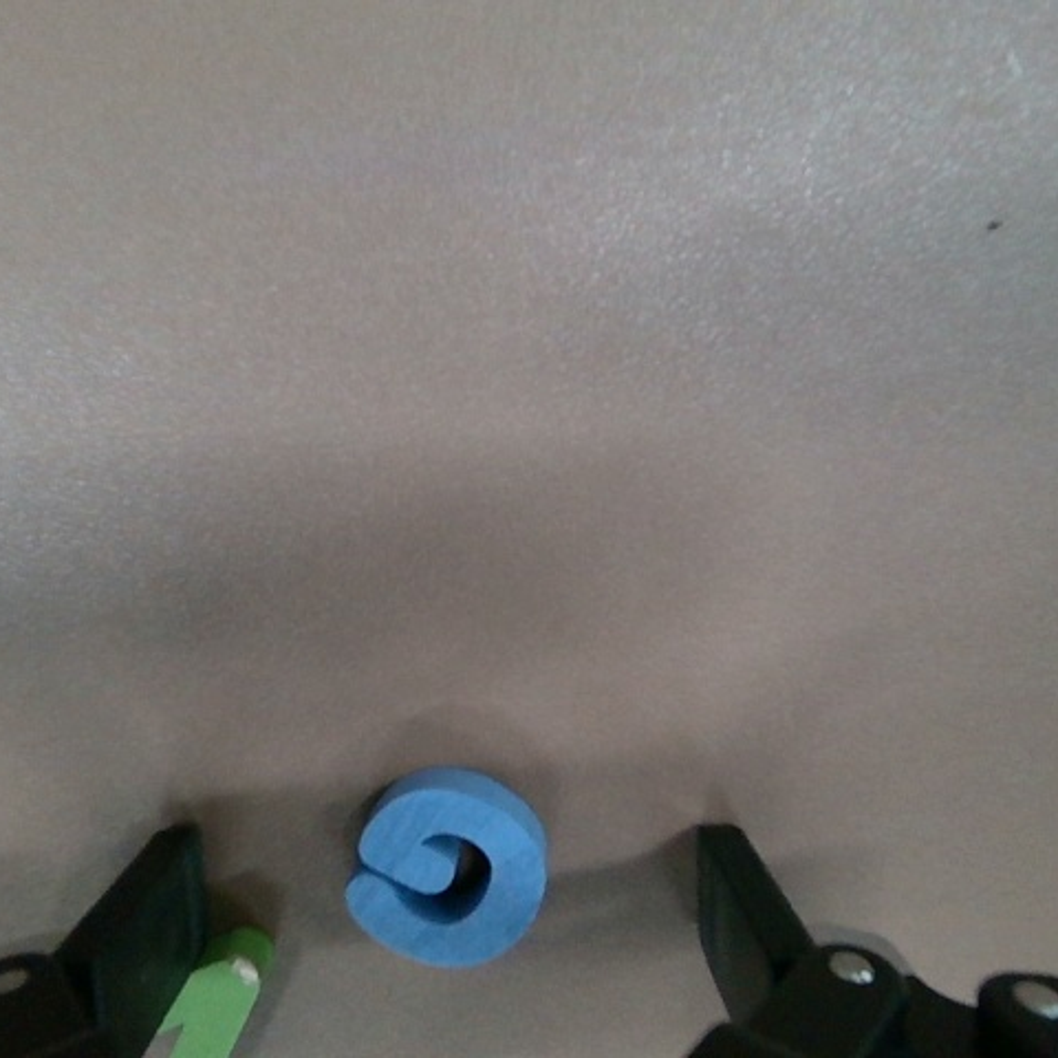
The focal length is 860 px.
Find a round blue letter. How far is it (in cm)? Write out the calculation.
Position in the image: (450, 865)
Edge pixels: (420, 962), (482, 774)
Size in the image = sqrt((482 - 420)**2 + (962 - 774)**2) = 198 px
True size ~ 3.3 cm
Distance from the camera = focal length * true size / size in the image = 860 * 3.3 / 198 = 14.3 cm
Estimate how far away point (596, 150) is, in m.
0.123
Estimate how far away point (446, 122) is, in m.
0.123
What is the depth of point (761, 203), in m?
0.124
